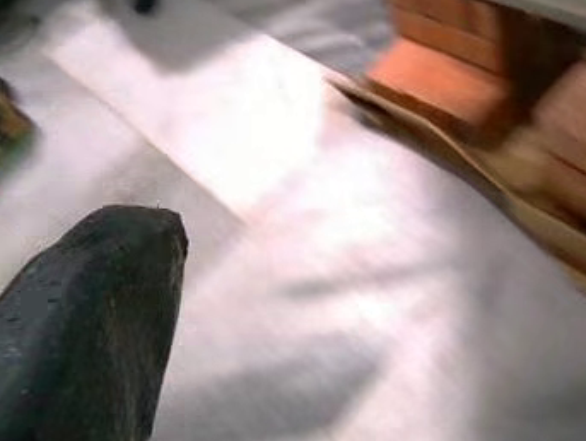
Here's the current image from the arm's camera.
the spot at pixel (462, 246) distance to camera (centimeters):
88.5
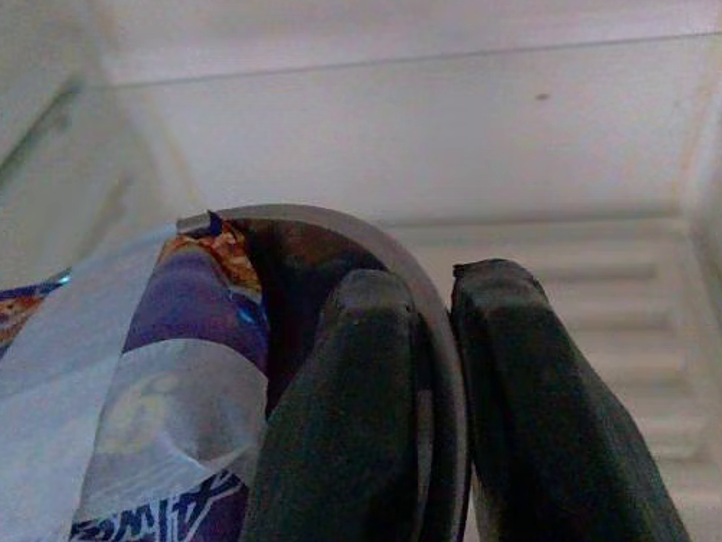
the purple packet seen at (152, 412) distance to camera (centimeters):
9.6
